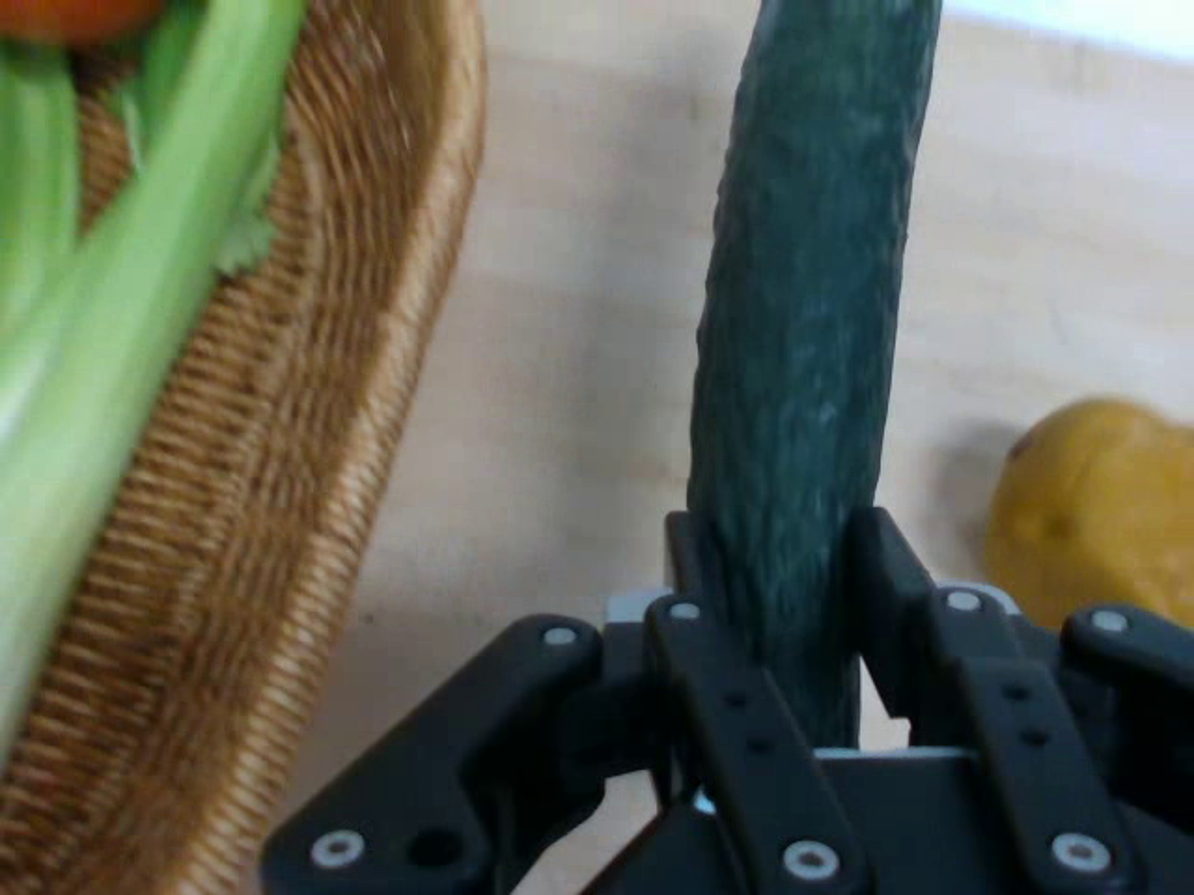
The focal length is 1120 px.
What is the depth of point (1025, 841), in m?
0.095
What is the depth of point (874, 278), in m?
0.190
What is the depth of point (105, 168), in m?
0.305
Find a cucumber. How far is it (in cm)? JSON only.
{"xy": [814, 194], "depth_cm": 18.9}
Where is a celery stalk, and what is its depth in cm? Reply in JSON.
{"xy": [135, 297], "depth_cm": 24.2}
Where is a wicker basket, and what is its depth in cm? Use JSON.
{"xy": [146, 774], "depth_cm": 25.4}
